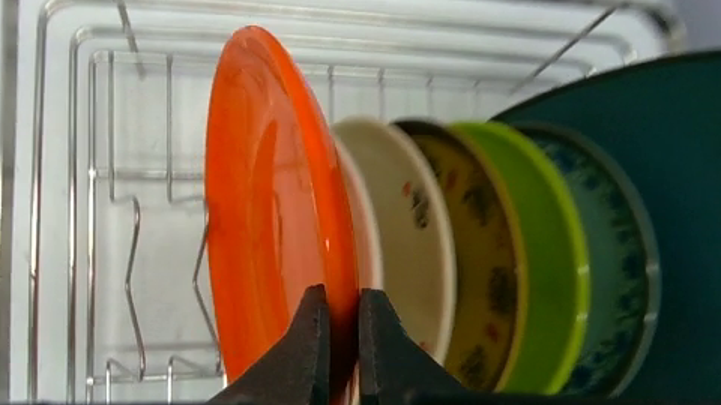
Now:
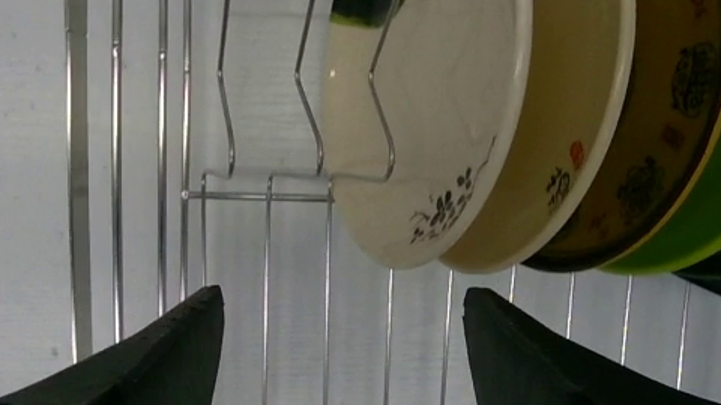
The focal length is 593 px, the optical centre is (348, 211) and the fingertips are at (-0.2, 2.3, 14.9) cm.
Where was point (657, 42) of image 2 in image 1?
[475, 262]
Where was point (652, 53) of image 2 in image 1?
[473, 270]
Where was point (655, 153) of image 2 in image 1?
[482, 343]
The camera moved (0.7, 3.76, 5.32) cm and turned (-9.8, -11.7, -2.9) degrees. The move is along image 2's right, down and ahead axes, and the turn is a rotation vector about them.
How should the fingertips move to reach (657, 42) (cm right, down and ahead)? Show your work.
Same point in image 1: (475, 262)
Lens distortion: small
With the camera's turn undone = (475, 262) rotated by (9.8, 11.7, 2.9) degrees = (609, 170)
Disparity in y = 170 − 42 = 128 px
Pixels from centre = 170 − 211 = -41 px
Depth = (focal length × move down − pixels from centre × move ahead) / disparity = (593 × 3.76 − (-41) × 5.32) / 128 = (2229.68 − (-218.12)) / 128 = 2447.8 / 128 = 19.1 cm
Right of the camera ≈ 10.1 cm
Down from the camera ≈ -5.5 cm
From the fingertips = (right, down, depth) − fingertips = (10.1, -5.5, 19.1) − (-0.2, 2.3, 14.9) = (10.3, -7.8, 4.2) cm
Between the fingers? no
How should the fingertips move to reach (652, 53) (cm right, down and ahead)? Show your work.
Same point in image 1: (473, 270)
Lens distortion: small
With the camera's turn undone = (473, 270) rotated by (9.8, 11.7, 2.9) degrees = (606, 178)
Disparity in y = 178 − 53 = 125 px
Pixels from centre = 178 − 211 = -33 px
Depth = (focal length × move down − pixels from centre × move ahead) / disparity = (593 × 3.76 − (-33) × 5.32) / 125 = (2229.68 − (-175.56)) / 125 = 2405.24 / 125 = 19.2 cm
Right of the camera = (x − centre x) × depth / focal length = (652 − 348) × 19.2 / 593 = 9.8 cm
Down from the camera = (y − centre y) × depth / focal length = (53 − 211) × 19.2 / 593 = -5.1 cm
From the fingertips = (right, down, depth) − fingertips = (9.8, -5.1, 19.2) − (-0.2, 2.3, 14.9) = (10.0, -7.4, 4.3) cm
Between the fingers? no
